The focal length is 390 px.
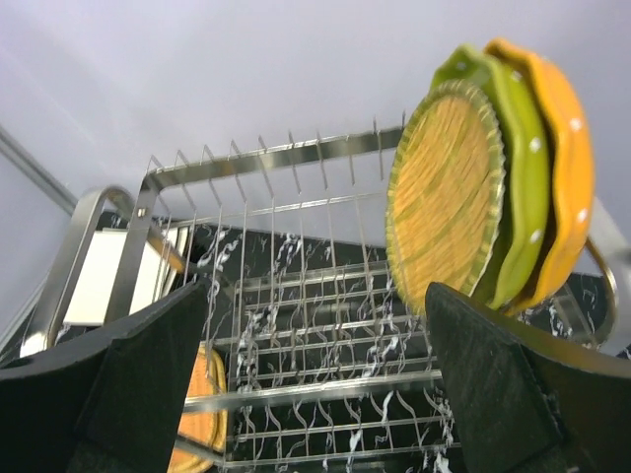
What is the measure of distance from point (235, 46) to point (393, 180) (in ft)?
0.88

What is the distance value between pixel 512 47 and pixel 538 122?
0.205 ft

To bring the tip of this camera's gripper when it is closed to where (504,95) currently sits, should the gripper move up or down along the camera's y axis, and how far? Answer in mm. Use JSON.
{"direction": "up", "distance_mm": 99}

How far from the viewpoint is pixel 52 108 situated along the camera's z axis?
669mm

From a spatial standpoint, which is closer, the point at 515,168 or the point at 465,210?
the point at 515,168

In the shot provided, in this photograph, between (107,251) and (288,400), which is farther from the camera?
(107,251)

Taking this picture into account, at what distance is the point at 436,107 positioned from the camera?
11.93 inches

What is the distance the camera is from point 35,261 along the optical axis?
35.15 inches

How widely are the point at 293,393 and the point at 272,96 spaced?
39.5 cm

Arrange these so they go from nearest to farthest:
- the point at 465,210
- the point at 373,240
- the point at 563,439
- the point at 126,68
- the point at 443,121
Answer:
the point at 563,439, the point at 465,210, the point at 443,121, the point at 126,68, the point at 373,240

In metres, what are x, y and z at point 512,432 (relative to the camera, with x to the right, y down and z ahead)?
(0.042, 0.042, 0.083)

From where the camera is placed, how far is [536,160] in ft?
0.66

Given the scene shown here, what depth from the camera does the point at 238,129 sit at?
58.8cm

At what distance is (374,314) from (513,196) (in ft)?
1.57

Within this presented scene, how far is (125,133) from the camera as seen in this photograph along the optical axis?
2.204ft

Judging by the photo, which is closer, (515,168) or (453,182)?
(515,168)

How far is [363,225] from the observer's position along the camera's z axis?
709 mm

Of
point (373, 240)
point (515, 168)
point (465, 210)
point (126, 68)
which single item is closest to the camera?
point (515, 168)

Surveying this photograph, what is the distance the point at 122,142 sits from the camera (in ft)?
2.28

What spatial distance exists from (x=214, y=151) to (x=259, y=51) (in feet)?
0.73

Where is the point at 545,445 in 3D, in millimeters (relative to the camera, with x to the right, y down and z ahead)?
(42, 38, 71)

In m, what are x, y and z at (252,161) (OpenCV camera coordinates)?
(-0.072, -0.087, 0.420)

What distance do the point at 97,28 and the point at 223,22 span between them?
0.19 m

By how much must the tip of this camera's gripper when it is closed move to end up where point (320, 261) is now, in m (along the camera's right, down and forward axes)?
(0.005, 0.021, 0.607)

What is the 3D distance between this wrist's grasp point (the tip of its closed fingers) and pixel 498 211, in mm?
129

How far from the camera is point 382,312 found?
67.5 cm

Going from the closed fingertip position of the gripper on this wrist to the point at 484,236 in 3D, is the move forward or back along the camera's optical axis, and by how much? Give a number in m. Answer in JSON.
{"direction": "forward", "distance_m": 0.077}
